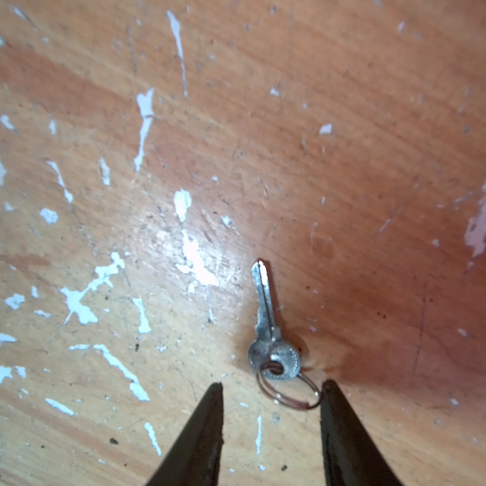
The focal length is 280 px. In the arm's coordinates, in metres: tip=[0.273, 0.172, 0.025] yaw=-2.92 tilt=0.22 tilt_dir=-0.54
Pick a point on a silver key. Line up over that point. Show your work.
Silver key: at (270, 348)
Going straight down, the gripper lands at: (273, 373)
Gap right in the image ≈ -0.002 m
Gap up in the image ≈ 0.011 m
Image right, in the arm's axes = (cos(yaw), sin(yaw)) = (cos(-2.92), sin(-2.92)) = (-0.976, -0.220)
Image up, in the arm's axes = (-sin(yaw), cos(yaw)) = (0.220, -0.976)
Move = gap right · image right + gap up · image up = -0.002 · (-0.976, -0.220) + 0.011 · (0.220, -0.976) = (0.004, -0.010) m
Target = tip + move = (0.273, 0.172) + (0.004, -0.010) = (0.277, 0.162) m
Distance to move = √(0.004² + (-0.010)²) = 0.011 m
Lined up already (within 0.02 m)? 0.011 < 0.02, so yes
